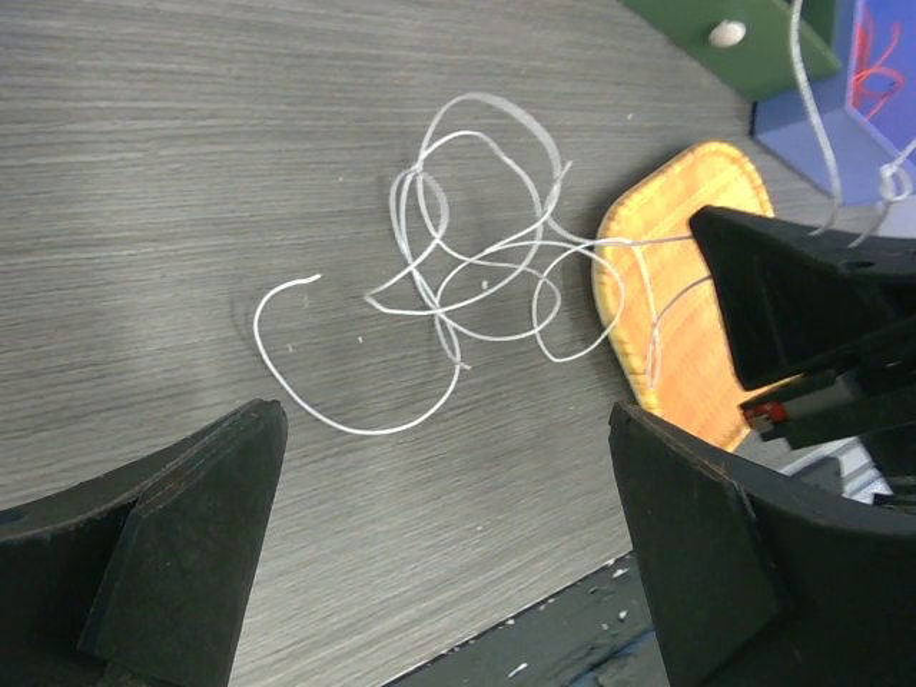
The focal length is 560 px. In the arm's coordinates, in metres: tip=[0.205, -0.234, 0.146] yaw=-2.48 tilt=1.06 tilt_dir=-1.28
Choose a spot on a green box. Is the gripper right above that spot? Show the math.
Green box: at (754, 67)
Going straight down, the gripper lands at: (297, 403)
Gap right in the image ≈ 0.324 m
Gap up in the image ≈ 0.244 m
Image right, in the arm's axes = (cos(yaw), sin(yaw)) = (cos(-2.48), sin(-2.48)) = (-0.789, -0.614)
Image up, in the arm's axes = (-sin(yaw), cos(yaw)) = (0.614, -0.789)
Move = gap right × image right + gap up × image up = 0.324 × (-0.789, -0.614) + 0.244 × (0.614, -0.789) = (-0.106, -0.391) m
Goal = tip + move = (0.205, -0.234) + (-0.106, -0.391) = (0.099, -0.625) m
Length of the move = √((-0.106)² + (-0.391)²) = 0.405 m
Lined up (within 0.02 m)? 0.405 ≥ 0.02, so no
